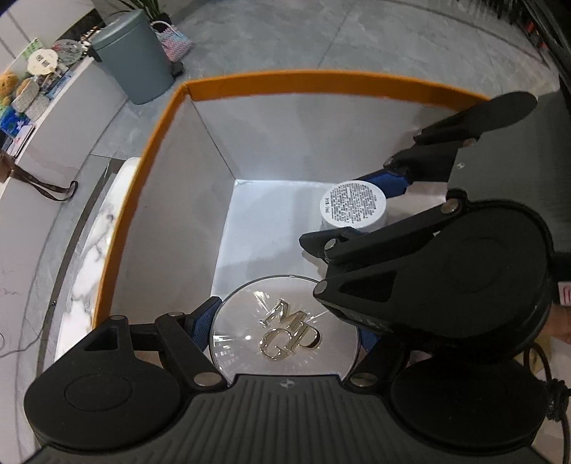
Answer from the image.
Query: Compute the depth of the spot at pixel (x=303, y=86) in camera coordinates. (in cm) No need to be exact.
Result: 14 cm.
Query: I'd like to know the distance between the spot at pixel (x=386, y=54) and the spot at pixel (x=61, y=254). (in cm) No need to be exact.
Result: 153 cm.
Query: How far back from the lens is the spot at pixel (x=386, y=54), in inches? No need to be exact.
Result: 34 in.
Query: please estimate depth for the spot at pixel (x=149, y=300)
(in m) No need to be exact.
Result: 0.13 m.
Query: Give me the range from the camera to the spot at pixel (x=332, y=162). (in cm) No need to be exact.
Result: 19 cm.
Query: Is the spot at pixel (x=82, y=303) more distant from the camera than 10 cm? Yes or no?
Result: Yes.
